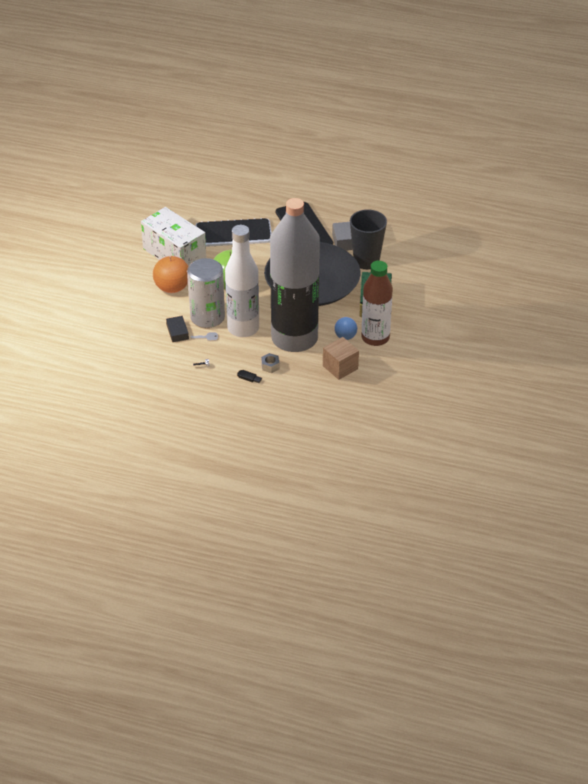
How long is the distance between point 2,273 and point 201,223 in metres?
0.411

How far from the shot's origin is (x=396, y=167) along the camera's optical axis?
10.678ft

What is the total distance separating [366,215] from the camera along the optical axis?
9.819 feet

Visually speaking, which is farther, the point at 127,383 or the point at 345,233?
the point at 345,233

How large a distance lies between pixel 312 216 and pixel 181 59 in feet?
2.177

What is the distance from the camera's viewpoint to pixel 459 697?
90.89 inches

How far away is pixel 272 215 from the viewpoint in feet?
10.292

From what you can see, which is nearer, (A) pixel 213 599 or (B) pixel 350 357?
(A) pixel 213 599

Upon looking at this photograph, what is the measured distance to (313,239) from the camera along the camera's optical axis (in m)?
2.693

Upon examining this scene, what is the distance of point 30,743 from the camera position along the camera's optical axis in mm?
2251

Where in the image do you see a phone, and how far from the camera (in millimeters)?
(223,231), 3087 millimeters

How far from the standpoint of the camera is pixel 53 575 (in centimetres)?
247.3

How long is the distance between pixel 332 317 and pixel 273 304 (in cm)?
16.6

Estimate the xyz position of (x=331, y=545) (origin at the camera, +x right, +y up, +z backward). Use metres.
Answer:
(0.062, -0.251, -2.518)

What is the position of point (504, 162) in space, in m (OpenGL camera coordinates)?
(0.446, 0.487, -3.267)

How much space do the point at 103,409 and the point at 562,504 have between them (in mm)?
820

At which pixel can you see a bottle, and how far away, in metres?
[295,281], 2.726 metres

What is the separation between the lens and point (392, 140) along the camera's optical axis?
3.323 metres

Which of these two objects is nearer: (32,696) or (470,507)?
(32,696)
